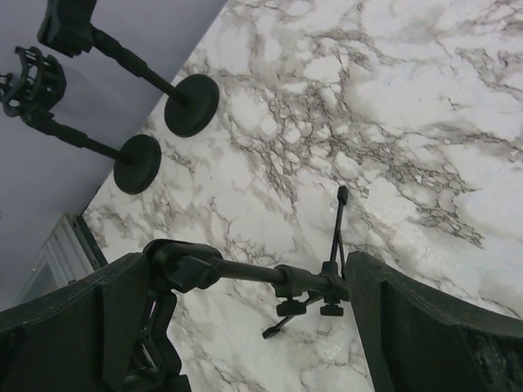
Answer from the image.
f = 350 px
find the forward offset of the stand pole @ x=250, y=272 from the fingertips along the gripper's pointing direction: Approximately 31 mm
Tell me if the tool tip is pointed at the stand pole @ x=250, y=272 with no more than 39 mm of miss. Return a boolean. False
